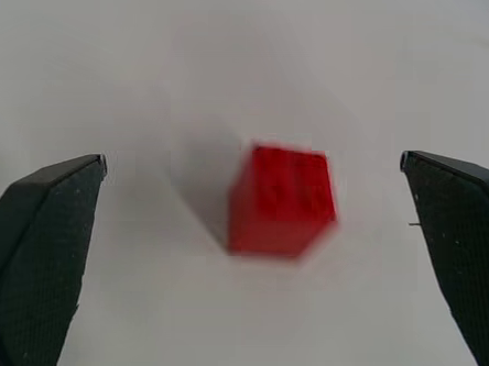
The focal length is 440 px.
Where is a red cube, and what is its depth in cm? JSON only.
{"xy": [282, 199], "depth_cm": 15.5}
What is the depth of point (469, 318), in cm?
7.6
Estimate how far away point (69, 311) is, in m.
0.08
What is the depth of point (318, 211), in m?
0.15
